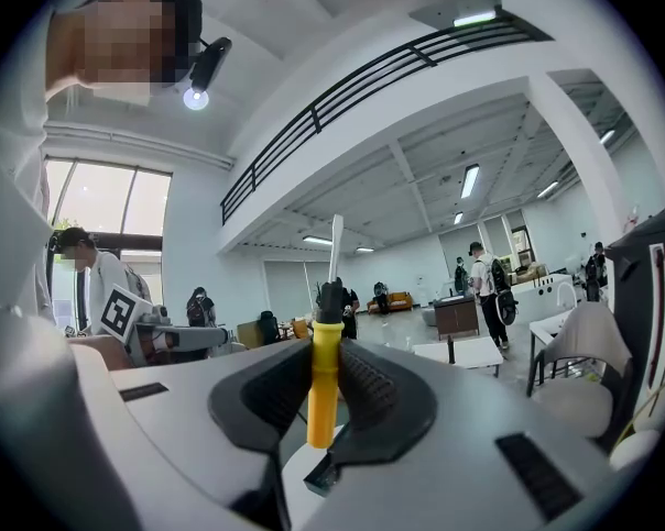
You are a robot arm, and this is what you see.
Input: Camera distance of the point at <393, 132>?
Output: ~1.18 metres.
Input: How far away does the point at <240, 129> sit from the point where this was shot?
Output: ~2.88 metres.
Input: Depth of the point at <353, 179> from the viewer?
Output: ~2.27 metres.
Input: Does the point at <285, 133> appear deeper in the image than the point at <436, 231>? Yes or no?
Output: No.
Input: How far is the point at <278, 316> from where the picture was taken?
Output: ~4.56 metres.
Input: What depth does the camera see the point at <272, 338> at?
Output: ~4.02 metres.
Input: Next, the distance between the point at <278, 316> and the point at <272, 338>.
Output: ~0.70 metres.
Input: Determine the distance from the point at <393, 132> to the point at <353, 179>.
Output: ~1.11 metres.
